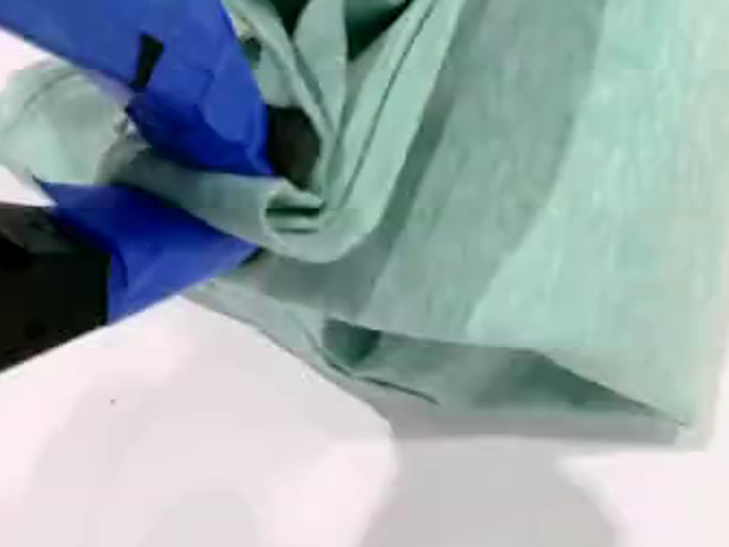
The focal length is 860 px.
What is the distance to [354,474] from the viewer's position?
0.158 meters

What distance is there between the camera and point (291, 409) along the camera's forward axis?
0.166 metres

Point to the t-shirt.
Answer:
(563, 148)

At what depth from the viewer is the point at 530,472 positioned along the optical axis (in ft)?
0.459

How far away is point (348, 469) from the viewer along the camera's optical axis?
15.9cm

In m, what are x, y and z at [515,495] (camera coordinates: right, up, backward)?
(0.025, -0.037, -0.141)

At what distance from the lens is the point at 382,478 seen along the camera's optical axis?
0.155 m

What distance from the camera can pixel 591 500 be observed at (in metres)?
0.135

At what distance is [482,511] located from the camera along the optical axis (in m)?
0.144

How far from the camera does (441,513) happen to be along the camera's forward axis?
0.148m
